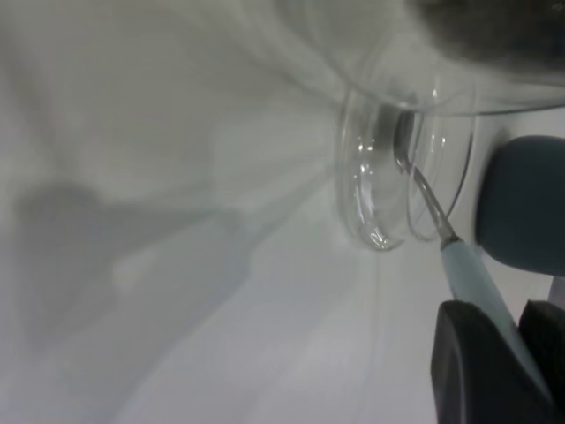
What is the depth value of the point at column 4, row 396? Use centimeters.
11.5 centimeters
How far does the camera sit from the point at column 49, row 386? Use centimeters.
12.4 centimeters
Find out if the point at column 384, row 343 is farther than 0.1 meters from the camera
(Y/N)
Y
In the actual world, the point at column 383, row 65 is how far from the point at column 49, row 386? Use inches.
6.5 inches
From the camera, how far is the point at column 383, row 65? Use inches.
8.6 inches
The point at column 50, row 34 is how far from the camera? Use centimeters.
10.8 centimeters
